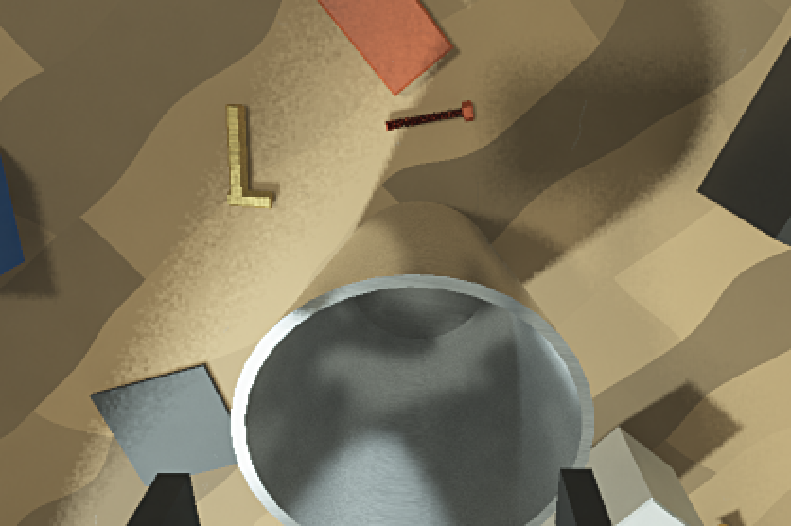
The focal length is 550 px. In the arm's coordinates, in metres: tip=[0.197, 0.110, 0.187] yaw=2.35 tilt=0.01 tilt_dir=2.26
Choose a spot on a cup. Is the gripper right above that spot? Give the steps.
Cup: pixel (413, 400)
Spot straight below the gripper: (403, 244)
Error right in the image ≈ 0.004 m
Error up in the image ≈ -0.046 m
Image right, in the arm's axes = (cos(yaw), sin(yaw)) = (cos(2.35), sin(2.35)) = (-0.703, 0.711)
Image up, in the arm's axes = (-sin(yaw), cos(yaw)) = (-0.711, -0.703)
Move = error right × image right + error up × image up = 0.004 × (-0.703, 0.711) + (-0.046) × (-0.711, -0.703) = (0.030, 0.035) m
Target = tip + move = (0.197, 0.110) + (0.030, 0.035) = (0.227, 0.145) m
Distance to move = √(0.030² + 0.035²) = 0.046 m
Lined up (within 0.02 m)? 0.046 ≥ 0.02, so no
